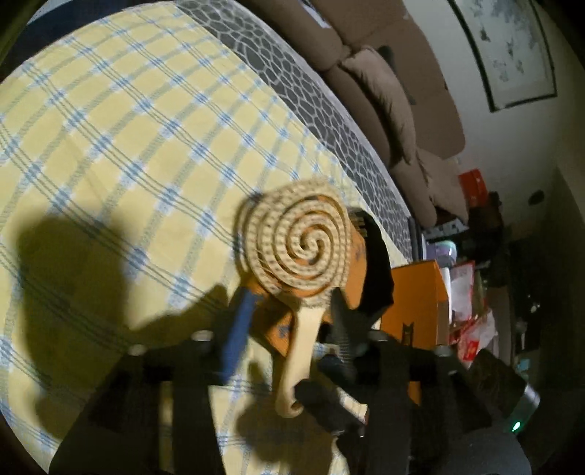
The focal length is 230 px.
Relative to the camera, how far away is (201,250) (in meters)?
0.133

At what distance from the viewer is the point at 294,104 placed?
0.872 ft

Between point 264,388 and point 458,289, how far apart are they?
0.656 metres

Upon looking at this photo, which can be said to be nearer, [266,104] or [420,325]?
[266,104]

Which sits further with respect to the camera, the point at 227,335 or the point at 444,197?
the point at 444,197

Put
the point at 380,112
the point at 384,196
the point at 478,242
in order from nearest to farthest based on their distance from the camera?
the point at 384,196 → the point at 380,112 → the point at 478,242

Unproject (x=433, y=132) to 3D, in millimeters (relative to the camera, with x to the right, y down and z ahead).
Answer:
(1055, -766, 1303)

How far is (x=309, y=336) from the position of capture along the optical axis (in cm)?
14.3

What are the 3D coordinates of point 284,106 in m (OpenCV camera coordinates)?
(-0.007, -0.156, 0.240)

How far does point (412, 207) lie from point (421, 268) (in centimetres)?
108.3

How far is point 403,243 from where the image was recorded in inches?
19.89

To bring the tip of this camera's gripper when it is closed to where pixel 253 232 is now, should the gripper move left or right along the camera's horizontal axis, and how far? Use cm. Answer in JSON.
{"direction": "left", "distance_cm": 2.4}

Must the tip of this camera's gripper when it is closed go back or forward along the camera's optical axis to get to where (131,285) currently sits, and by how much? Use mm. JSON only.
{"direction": "back", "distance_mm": 35}

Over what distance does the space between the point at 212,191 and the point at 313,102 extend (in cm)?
26.0

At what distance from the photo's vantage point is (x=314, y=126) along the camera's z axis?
0.287m

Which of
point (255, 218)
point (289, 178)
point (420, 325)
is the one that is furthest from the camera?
point (420, 325)

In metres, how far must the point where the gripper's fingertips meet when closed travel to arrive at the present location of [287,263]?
0.022

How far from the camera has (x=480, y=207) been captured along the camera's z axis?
1716mm

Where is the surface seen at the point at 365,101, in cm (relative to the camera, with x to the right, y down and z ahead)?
(29.4, -53.0, 74.4)

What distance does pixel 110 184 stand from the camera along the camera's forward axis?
3.72 inches

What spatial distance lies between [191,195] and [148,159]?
0.038m

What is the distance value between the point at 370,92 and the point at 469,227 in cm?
193.2

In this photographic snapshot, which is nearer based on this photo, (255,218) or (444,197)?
(255,218)

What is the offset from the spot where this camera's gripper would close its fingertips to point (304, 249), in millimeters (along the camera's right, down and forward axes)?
(10, -26, 24)

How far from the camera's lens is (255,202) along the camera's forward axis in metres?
0.176

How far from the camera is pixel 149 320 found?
0.320 ft

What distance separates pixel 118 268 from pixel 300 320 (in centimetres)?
11.3
